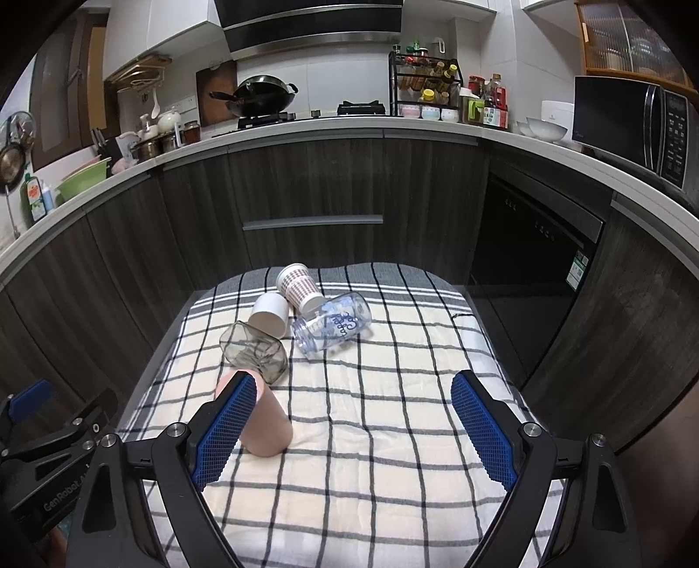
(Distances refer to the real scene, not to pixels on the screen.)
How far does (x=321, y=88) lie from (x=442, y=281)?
4.313 ft

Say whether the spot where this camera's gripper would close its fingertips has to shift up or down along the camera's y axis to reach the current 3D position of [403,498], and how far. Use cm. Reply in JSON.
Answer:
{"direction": "down", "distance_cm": 19.6}

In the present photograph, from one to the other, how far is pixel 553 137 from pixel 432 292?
26.99 inches

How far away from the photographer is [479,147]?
83.7 centimetres

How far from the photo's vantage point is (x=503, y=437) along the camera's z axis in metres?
0.07

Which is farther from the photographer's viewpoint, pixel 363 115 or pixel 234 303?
pixel 363 115

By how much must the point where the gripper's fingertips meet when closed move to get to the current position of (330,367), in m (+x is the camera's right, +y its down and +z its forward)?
(-0.038, 0.070, 0.287)

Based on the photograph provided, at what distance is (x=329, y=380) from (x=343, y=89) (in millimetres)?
1490

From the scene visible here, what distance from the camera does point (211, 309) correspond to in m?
0.54

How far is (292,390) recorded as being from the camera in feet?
1.25

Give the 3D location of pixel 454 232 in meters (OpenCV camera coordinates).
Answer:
(0.435, -0.293, 1.082)

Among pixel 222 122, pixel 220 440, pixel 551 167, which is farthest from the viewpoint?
pixel 222 122

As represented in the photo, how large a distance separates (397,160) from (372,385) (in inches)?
32.96

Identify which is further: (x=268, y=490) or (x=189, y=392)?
(x=189, y=392)

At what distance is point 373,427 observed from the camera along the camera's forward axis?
331mm

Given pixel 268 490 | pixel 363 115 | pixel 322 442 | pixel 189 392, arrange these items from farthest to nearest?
pixel 363 115, pixel 189 392, pixel 322 442, pixel 268 490

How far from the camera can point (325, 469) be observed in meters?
0.28

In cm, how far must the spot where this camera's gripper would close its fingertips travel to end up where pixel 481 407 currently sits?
6.4

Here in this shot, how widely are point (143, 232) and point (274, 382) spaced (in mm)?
987

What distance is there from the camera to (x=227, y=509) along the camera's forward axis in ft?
0.74

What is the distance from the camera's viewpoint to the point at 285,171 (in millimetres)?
929

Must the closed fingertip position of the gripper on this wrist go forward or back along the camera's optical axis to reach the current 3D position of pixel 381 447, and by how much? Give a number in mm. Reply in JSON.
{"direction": "forward", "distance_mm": 177}

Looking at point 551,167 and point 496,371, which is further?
point 551,167

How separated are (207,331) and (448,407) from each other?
1.501ft

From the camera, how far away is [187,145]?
810 millimetres

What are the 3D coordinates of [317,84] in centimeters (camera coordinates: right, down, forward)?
(-20.3, -119.1, 112.6)

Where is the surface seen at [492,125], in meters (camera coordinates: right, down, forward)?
(0.546, -0.692, 0.795)
